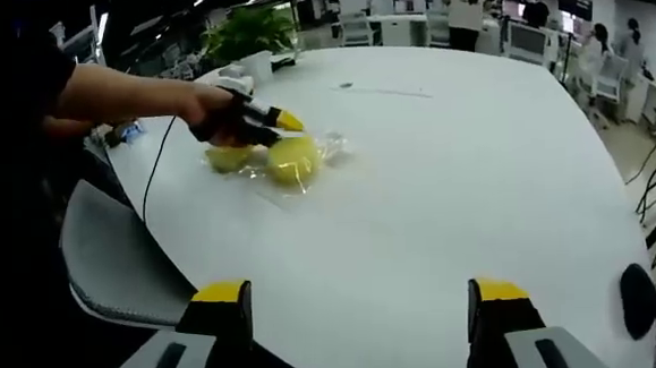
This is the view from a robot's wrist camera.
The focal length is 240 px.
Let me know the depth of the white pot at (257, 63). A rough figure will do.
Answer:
31 inches
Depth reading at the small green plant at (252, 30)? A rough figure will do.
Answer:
27 inches
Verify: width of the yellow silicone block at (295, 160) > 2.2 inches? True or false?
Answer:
true
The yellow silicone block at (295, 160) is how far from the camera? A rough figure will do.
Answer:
13 inches
